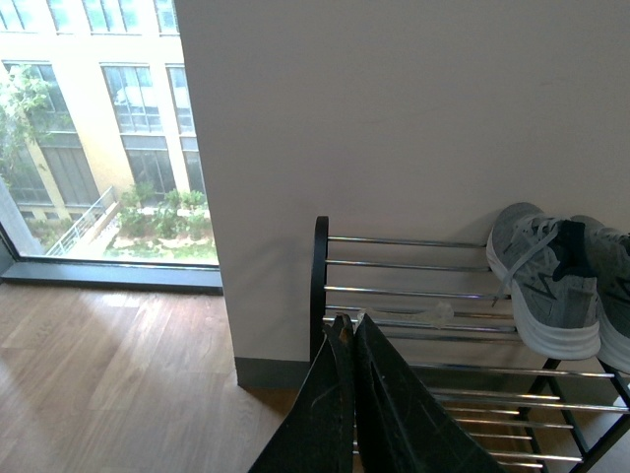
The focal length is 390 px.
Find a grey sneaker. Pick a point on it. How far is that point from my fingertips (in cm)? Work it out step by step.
Where the fingertips would meet: pixel (349, 325), depth ≈ 10.2 cm
Grey sneaker: pixel (535, 250), depth ≈ 40.2 cm
Forward = object depth - fingertip depth = 40.2 - 10.2 = 30.0 cm
Right of the fingertips ≈ 21.8 cm
Down from the fingertips ≈ -1.3 cm
Total distance = √(forward² + right² + down²) = √(30.0² + 21.8² + (-1.3)²) = 37.1 cm
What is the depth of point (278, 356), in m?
0.785
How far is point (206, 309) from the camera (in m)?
1.206
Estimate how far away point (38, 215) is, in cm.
128.5
